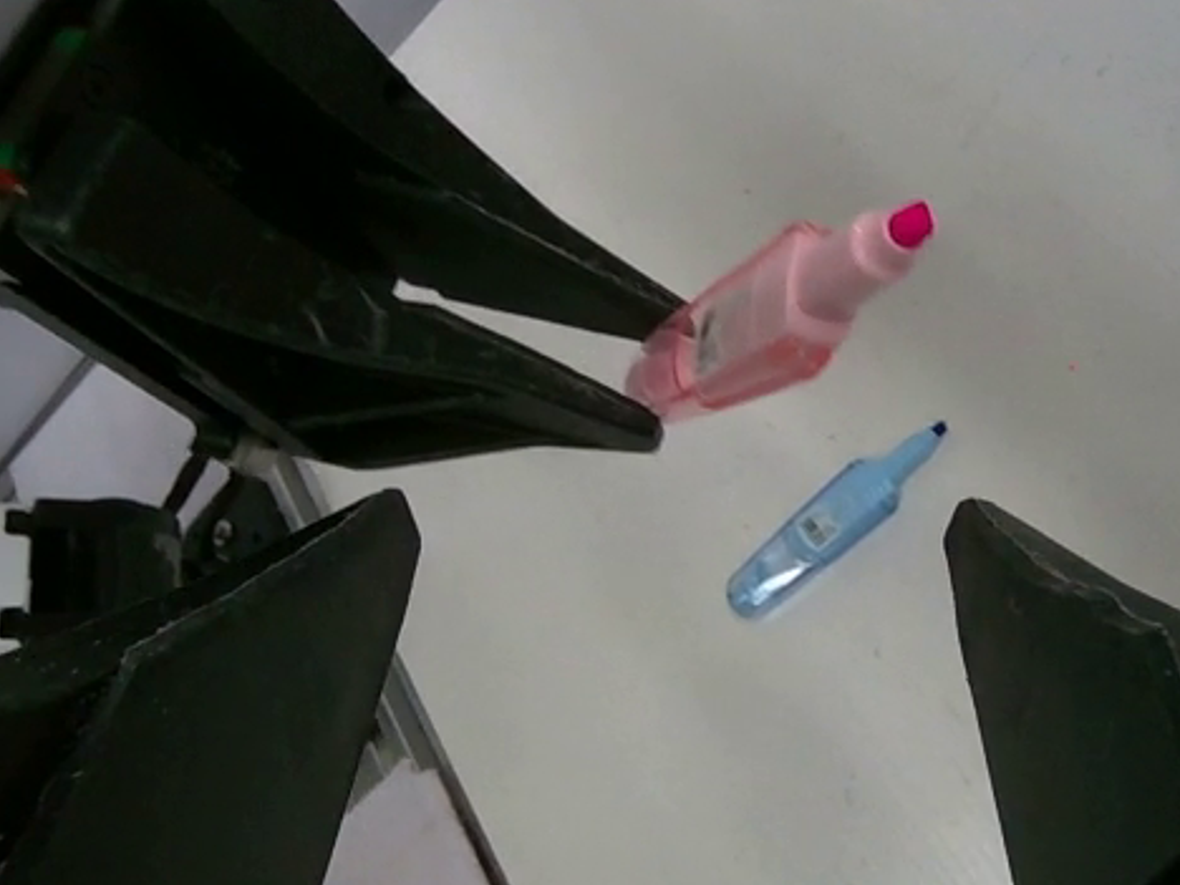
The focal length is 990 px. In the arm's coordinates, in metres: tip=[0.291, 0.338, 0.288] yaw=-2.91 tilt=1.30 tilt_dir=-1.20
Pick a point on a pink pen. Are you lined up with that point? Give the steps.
Pink pen: at (767, 326)
Spot straight below the gripper: (1028, 690)
Gap right in the image ≈ 0.011 m (measured parallel to the ground, though from here the point appears left of the landing spot)
Gap up in the image ≈ 0.034 m
Image right, in the arm's axes = (cos(yaw), sin(yaw)) = (cos(-2.91), sin(-2.91)) = (-0.973, -0.230)
Image up, in the arm's axes = (-sin(yaw), cos(yaw)) = (0.230, -0.973)
Move = gap right * image right + gap up * image up = 0.011 * (-0.973, -0.230) + 0.034 * (0.230, -0.973) = (-0.003, -0.036) m
Target = tip + move = (0.291, 0.338) + (-0.003, -0.036) = (0.288, 0.302) m
Distance to move = sqrt((-0.003)^2 + (-0.036)^2) = 0.036 m
Lined up (within 0.02 m)? 0.036 >= 0.02, so no
